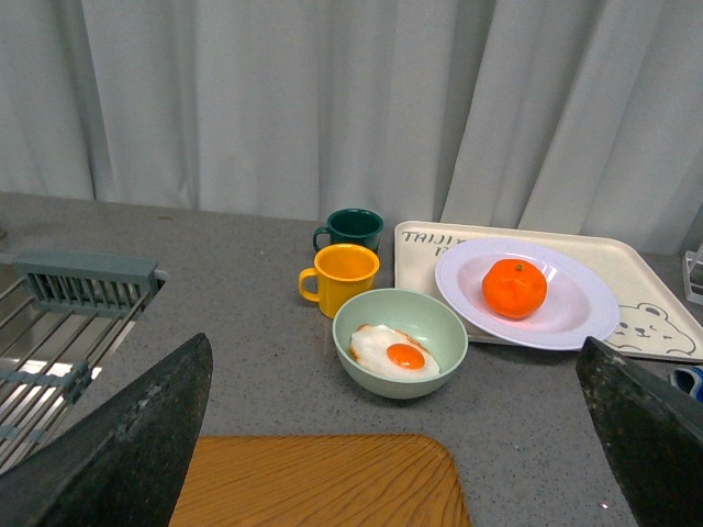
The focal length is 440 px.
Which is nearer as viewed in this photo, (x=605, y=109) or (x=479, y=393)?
(x=479, y=393)

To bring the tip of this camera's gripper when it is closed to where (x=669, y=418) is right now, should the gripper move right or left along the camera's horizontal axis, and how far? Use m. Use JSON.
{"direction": "right", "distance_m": 0.044}

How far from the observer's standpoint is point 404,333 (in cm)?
49.2

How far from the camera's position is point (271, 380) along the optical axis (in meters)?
0.452

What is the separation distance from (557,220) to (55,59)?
812 mm

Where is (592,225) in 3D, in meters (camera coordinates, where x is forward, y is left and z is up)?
(0.708, -0.393, 0.072)

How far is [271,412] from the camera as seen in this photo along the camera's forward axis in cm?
41.8

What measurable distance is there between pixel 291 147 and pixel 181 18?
22.8 centimetres

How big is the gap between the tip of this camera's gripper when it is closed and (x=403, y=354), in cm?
36.0

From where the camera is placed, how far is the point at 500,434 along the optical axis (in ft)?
1.350

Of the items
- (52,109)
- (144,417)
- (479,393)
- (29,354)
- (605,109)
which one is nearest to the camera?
(144,417)

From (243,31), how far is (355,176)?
258 millimetres

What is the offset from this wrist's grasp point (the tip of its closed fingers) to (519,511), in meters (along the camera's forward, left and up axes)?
(0.247, -0.125, -0.175)

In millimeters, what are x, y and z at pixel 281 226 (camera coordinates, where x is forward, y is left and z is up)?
(737, 116, 73)

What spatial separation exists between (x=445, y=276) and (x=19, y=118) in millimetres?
718

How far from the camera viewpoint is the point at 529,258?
63.6cm

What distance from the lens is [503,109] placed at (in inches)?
24.03

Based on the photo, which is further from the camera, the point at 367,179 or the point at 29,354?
the point at 367,179

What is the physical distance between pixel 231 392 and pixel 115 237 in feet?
1.283

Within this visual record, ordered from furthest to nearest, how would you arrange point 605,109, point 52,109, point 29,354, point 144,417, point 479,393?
point 52,109 > point 605,109 > point 29,354 > point 479,393 > point 144,417

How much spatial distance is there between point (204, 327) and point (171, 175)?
1.118 feet

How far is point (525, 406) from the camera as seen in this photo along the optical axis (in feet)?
1.449

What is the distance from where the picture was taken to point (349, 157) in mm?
686

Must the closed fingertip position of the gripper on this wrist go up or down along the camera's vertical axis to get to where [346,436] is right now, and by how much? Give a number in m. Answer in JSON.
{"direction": "down", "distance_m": 0.129}

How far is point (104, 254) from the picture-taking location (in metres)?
0.645

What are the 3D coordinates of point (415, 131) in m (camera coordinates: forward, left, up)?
(0.644, -0.096, 0.204)
